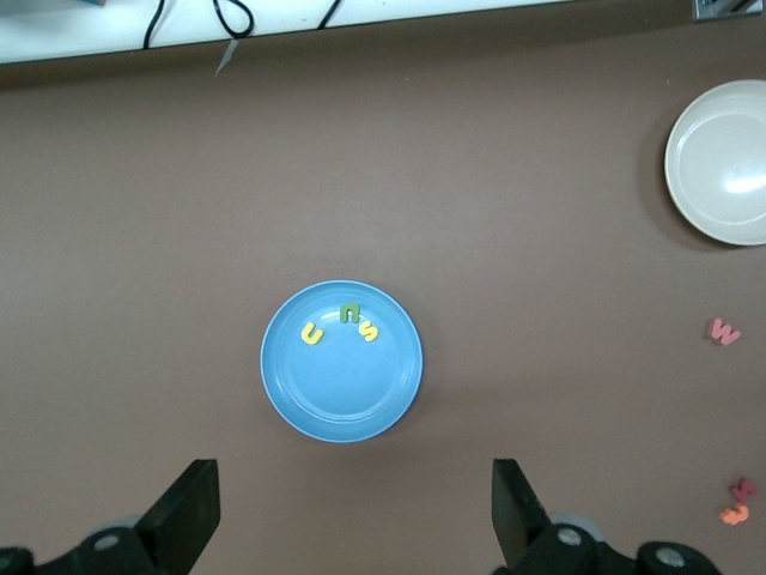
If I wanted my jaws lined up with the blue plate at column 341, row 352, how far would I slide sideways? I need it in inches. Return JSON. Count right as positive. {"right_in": -1.8}
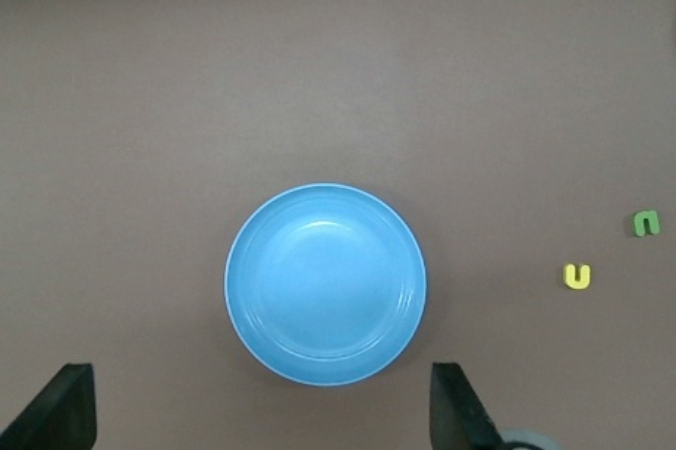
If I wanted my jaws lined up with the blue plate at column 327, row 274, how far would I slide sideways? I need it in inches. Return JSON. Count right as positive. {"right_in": 1.4}
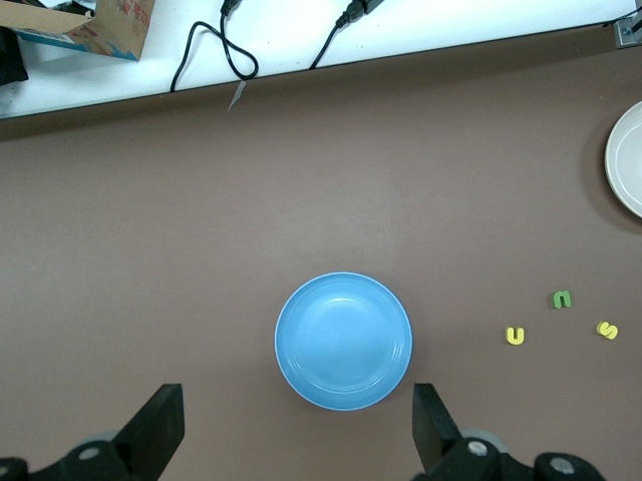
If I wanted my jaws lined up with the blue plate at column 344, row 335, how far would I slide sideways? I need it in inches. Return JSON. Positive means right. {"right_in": 1.6}
